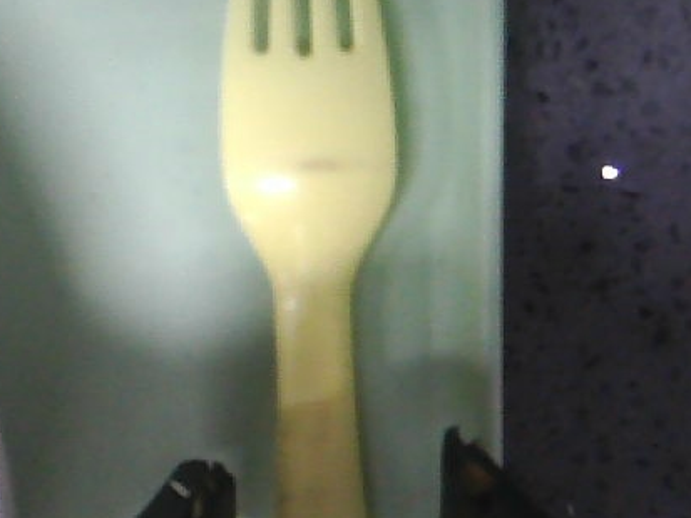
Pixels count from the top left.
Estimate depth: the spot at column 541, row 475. 143 mm
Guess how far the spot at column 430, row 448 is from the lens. 139 mm
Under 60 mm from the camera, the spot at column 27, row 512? nope
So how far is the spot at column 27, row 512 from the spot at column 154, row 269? 48 mm
